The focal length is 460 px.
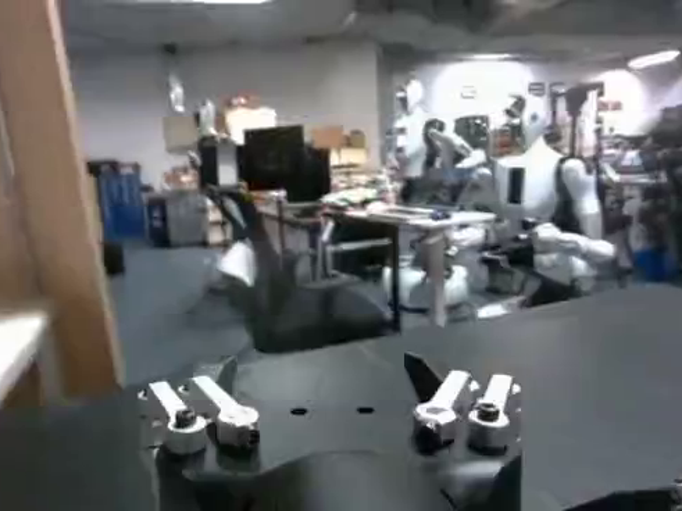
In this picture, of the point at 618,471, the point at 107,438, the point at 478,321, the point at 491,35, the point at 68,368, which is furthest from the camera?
the point at 491,35

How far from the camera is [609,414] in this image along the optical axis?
0.485 meters

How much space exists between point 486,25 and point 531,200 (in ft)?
15.385

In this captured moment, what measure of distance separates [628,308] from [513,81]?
239.46 inches

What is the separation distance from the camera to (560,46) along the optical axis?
19.301ft

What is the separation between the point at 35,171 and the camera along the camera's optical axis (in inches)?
41.17

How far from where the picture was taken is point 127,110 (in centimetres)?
618.1

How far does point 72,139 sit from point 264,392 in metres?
0.666

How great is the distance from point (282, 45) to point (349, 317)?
218.86 inches

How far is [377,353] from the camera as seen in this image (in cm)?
65.2

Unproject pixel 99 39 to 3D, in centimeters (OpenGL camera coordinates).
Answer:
(-330.8, 296.0, -597.7)

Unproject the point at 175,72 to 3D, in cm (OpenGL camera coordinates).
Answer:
(-231.1, 255.3, -621.0)

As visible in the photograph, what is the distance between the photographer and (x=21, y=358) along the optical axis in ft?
2.472

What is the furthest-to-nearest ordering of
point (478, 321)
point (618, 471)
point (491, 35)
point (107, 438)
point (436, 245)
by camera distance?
1. point (491, 35)
2. point (436, 245)
3. point (478, 321)
4. point (107, 438)
5. point (618, 471)

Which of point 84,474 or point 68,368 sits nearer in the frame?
point 84,474

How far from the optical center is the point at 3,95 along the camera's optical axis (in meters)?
1.101

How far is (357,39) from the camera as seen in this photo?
6.322 metres

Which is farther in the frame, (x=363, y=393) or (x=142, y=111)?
(x=142, y=111)

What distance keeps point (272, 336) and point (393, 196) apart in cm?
113.3

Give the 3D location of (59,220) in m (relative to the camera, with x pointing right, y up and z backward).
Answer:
(-0.659, 0.083, -1.014)

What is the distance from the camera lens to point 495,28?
5880 mm

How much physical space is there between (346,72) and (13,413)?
648.8 cm

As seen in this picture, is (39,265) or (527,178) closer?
(39,265)
